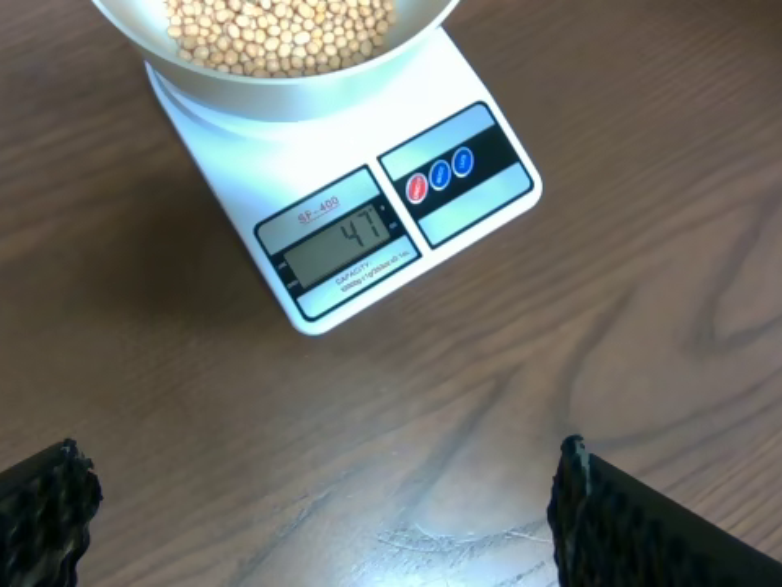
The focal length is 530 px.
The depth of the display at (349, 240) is 26.8 centimetres.
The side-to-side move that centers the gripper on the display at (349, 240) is 1.1 centimetres to the right.
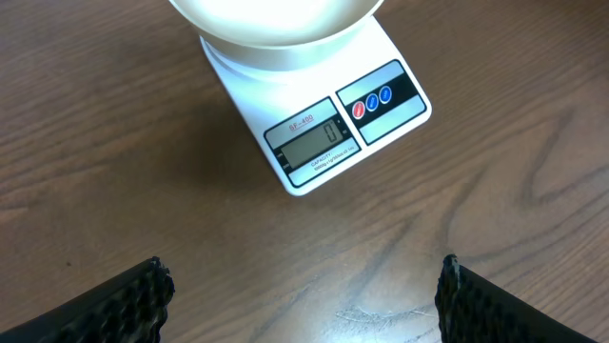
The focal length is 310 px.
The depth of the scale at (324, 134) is 26.5 centimetres.
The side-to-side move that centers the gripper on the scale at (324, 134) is 1.4 centimetres to the right.
